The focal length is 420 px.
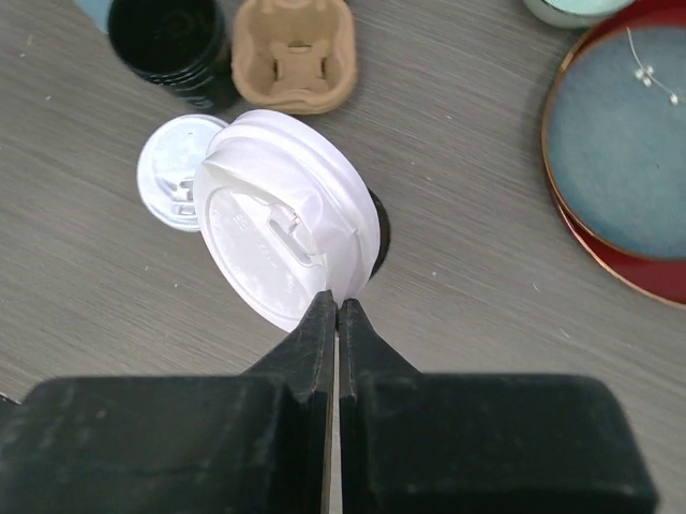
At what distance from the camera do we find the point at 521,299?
1.283 ft

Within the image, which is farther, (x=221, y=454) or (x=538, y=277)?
(x=538, y=277)

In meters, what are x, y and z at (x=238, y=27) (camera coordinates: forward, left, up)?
(0.355, 0.091, 0.196)

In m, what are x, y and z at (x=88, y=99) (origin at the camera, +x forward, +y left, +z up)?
(0.427, 0.264, 0.162)

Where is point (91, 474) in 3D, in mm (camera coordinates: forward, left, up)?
(30, 18, -16)

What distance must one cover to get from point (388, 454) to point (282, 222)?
111 mm

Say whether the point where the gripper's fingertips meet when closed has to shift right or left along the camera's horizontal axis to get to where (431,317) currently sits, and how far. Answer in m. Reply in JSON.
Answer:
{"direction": "right", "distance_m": 0.084}

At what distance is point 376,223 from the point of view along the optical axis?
0.128 metres

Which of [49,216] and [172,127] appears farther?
[49,216]

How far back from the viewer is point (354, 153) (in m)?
0.409

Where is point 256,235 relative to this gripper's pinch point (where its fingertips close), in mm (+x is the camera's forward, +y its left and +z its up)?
(2, 29, 26)

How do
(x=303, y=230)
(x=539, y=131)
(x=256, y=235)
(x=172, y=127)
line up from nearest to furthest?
(x=303, y=230), (x=256, y=235), (x=172, y=127), (x=539, y=131)

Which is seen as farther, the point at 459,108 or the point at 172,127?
the point at 459,108

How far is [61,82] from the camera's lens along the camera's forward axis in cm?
43.0

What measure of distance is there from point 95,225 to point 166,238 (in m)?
0.075

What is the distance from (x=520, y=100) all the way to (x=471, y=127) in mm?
56

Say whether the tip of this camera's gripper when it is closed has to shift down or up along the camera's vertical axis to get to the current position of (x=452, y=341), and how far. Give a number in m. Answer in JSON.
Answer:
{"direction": "down", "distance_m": 0.061}

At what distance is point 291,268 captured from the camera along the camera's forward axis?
15.1cm

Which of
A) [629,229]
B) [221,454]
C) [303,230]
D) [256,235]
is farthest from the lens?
[629,229]

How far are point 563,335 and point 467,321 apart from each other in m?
0.089

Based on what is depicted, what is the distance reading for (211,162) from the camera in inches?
5.04

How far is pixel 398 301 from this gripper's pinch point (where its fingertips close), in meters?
0.253

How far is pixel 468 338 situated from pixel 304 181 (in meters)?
0.317

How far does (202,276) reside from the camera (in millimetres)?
407

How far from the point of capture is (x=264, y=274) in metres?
0.163

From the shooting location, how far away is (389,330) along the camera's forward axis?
0.394 m

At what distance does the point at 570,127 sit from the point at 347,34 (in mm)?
215
